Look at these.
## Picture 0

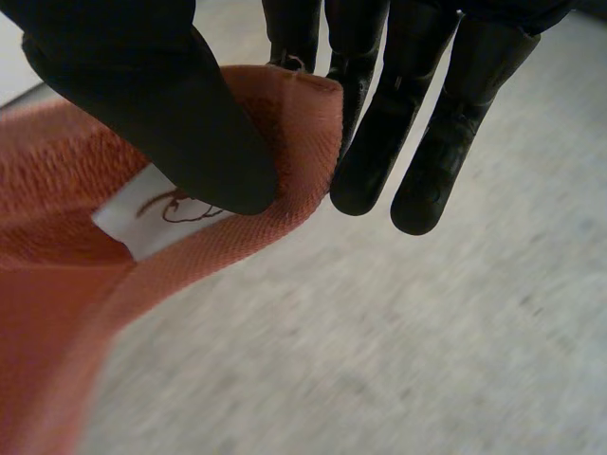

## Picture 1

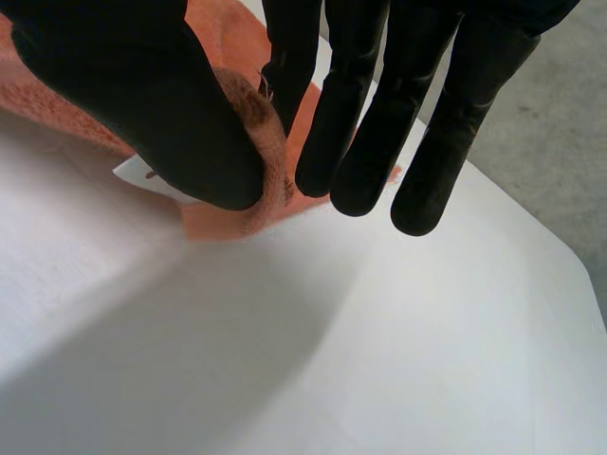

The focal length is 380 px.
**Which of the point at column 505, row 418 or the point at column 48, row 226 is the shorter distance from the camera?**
the point at column 48, row 226

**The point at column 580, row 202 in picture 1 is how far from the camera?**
0.564 meters

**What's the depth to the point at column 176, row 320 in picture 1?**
0.168 meters

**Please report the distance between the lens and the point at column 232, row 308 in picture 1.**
0.186 meters

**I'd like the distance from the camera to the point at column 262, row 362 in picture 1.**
0.178 meters

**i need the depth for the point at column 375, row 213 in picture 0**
0.687 meters

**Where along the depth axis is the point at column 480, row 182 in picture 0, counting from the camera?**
0.729 meters

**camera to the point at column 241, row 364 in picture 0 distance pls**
0.541 meters

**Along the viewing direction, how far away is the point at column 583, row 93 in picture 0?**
0.868 meters

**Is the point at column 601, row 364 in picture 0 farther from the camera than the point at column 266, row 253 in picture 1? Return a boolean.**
true

